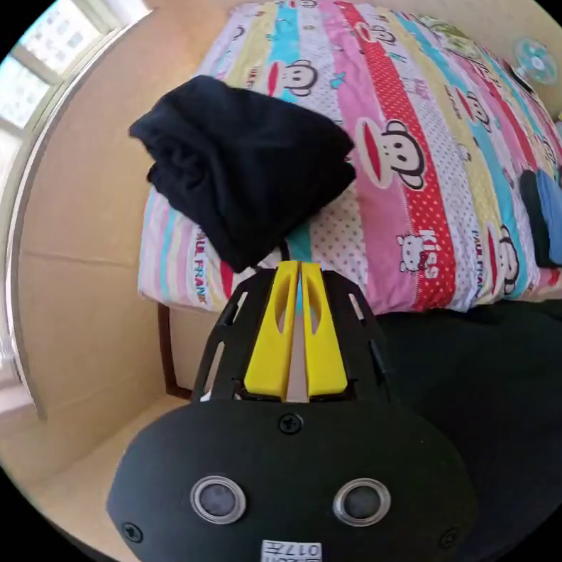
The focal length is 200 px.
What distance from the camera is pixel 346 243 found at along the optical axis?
37.7 cm

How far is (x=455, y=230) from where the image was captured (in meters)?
0.335

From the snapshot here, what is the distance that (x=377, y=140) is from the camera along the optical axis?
1.203ft

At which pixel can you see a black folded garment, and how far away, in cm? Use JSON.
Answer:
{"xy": [247, 162], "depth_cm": 20.4}

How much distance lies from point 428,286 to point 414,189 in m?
0.221

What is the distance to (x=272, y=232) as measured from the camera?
270mm

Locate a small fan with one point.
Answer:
[536, 60]

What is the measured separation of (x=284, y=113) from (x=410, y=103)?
492mm

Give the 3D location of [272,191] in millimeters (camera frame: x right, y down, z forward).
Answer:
(-12, -105, 222)

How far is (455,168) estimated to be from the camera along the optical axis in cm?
32.9

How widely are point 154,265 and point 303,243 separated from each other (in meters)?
0.373

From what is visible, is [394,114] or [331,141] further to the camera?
[394,114]

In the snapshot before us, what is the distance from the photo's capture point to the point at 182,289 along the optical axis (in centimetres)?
44.3

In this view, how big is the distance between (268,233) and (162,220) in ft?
1.158

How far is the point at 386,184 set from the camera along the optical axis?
1.199ft

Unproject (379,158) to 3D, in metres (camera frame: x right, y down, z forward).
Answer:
(0.221, -0.280, 0.368)

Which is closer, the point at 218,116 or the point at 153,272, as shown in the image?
the point at 218,116

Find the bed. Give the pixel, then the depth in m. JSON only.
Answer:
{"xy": [410, 155], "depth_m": 0.351}

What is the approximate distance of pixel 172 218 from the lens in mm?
445
